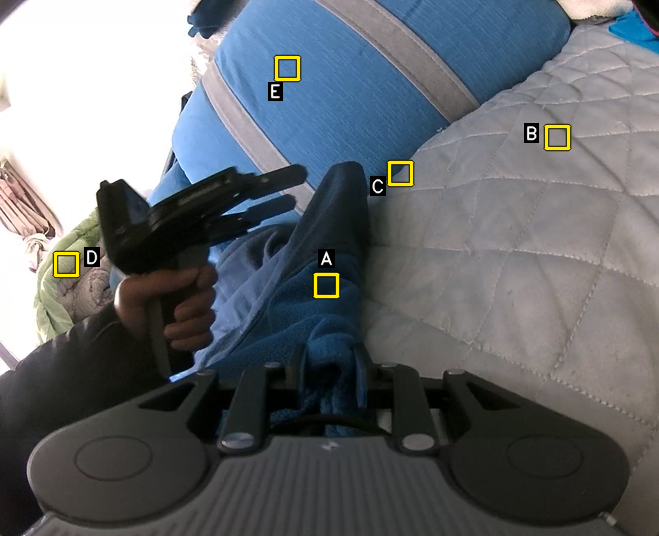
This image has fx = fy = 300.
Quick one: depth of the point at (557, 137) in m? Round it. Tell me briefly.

Maybe 0.13 metres.

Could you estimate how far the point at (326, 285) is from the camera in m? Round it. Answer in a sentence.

It's roughly 0.21 metres from the lens.

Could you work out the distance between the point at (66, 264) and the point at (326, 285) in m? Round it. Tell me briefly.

Around 1.02 metres.

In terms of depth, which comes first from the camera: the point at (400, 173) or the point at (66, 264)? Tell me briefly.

The point at (400, 173), it seems.

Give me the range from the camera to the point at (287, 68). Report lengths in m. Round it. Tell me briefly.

Close to 0.28 metres.

